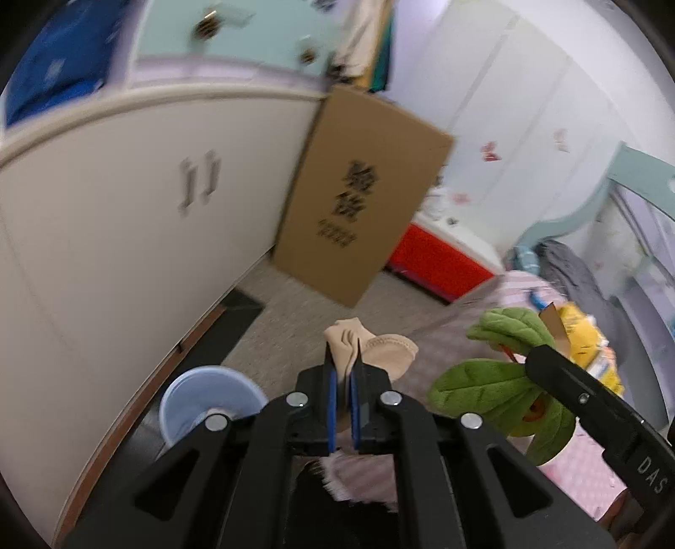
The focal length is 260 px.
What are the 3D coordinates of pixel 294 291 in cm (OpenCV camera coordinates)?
(-19.6, 4.0, 111.0)

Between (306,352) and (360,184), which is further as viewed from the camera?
(306,352)

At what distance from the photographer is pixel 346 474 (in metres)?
0.32

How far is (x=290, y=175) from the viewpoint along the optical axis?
34.48 inches

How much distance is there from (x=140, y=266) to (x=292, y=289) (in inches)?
29.42

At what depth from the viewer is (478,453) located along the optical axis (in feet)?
0.17

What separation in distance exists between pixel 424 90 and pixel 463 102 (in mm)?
223

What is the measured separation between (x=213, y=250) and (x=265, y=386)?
1.496 feet

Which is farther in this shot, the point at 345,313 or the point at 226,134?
the point at 345,313

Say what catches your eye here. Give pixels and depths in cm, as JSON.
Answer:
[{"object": "white cabinet", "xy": [126, 203], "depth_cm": 28.9}, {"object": "beige sock", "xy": [371, 349], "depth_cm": 12.1}]

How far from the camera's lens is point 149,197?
0.33m

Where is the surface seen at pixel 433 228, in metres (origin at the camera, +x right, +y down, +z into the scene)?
(0.471, -0.272, 1.234)

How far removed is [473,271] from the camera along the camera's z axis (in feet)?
4.10

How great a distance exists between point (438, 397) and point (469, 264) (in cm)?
127.4

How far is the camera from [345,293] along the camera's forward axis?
3.707ft

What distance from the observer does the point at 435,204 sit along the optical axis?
1235mm

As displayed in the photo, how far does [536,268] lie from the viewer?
3.930 feet

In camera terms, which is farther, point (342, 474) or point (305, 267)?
point (305, 267)
